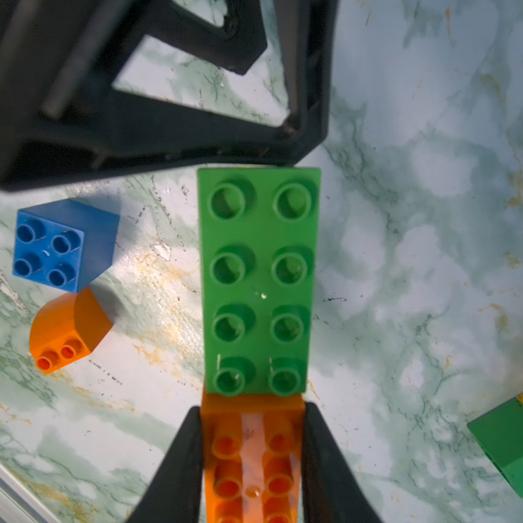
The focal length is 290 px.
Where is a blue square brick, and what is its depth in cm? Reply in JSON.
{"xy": [65, 233], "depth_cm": 13.5}
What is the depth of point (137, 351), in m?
0.195
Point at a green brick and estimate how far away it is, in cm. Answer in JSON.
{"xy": [256, 205], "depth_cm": 7.2}
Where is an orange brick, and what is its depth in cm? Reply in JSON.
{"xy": [71, 325], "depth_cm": 16.0}
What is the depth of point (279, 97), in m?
0.154
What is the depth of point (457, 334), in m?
0.193
